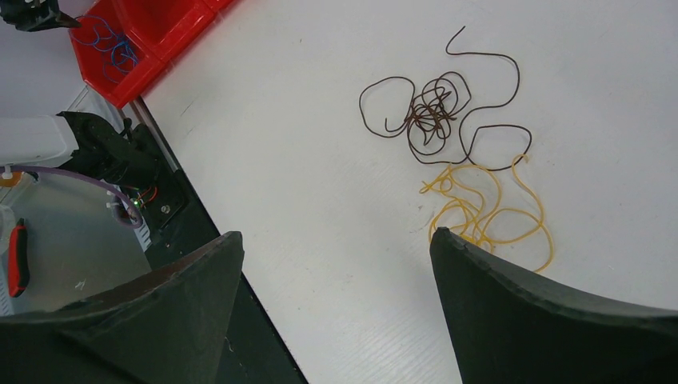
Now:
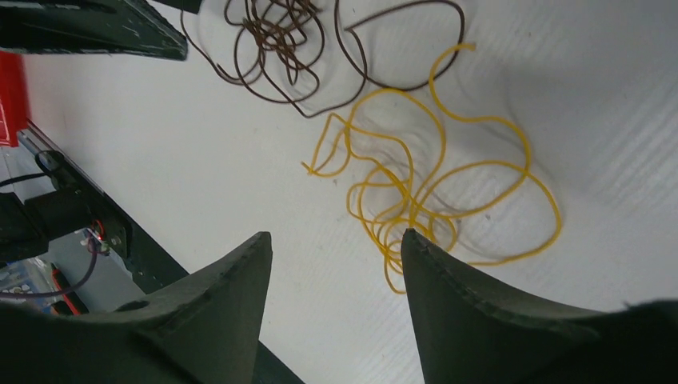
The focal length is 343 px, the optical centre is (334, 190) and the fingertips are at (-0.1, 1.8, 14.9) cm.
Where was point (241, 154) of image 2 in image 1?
[356, 173]
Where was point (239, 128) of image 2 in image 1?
[365, 157]
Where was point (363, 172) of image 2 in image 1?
[444, 204]
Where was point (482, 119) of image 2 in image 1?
[523, 195]
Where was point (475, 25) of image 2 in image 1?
[532, 150]
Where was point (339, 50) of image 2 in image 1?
[457, 139]
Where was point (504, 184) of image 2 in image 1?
[527, 229]
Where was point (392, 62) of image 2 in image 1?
[484, 154]
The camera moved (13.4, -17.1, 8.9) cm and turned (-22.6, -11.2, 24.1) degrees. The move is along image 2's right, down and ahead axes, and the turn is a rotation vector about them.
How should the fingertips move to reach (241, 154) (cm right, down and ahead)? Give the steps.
Match in image 1: (356, 173)
Lens distortion: small
With the camera's turn undone = (356, 173) rotated by (22.6, 11.2, -24.1) degrees = (389, 3)
Parallax in y = 3 - 154 = -151 px
Pixels from centre = 3 - 190 = -187 px
Depth = (focal length * move down - pixels from centre * move ahead) / parallax = (343 * (-17.1) - (-187) * 8.9) / (-151) = (-5865.3 - (-1664.3)) / (-151) = -4201 / (-151) = 27.8 cm
Right of the camera = (x - centre x) * depth / focal length = (241 - 334) * 27.8 / 343 = -7.5 cm
Down from the camera = (y - centre y) * depth / focal length = (154 - 190) * 27.8 / 343 = -2.9 cm
Offset = (right, down, depth) - fingertips = (-7.5, -2.9, 27.8) - (-0.1, 1.8, 14.9) = (-7.4, -4.7, 12.9) cm
Would the fingertips close on that exact spot? no
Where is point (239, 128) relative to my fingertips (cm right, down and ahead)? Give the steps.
Match in image 1: (365, 157)
Lens distortion: small
With the camera's turn undone = (365, 157) rotated by (22.6, 11.2, -24.1) degrees = (391, -21)
Parallax in x = 391 - 239 = 152 px
Pixels from centre = 391 - 334 = 57 px
Depth = (focal length * move right - pixels from centre * move ahead) / parallax = (343 * 13.4 - 57 * 8.9) / 152 = (4596.2 - 507.3) / 152 = 4088.9 / 152 = 26.9 cm
Right of the camera = (x - centre x) * depth / focal length = (239 - 334) * 26.9 / 343 = -7.5 cm
Down from the camera = (y - centre y) * depth / focal length = (128 - 190) * 26.9 / 343 = -4.9 cm
Offset = (right, down, depth) - fingertips = (-7.5, -4.9, 26.9) - (-0.1, 1.8, 14.9) = (-7.4, -6.7, 12.0) cm
Would the fingertips close on that exact spot? no
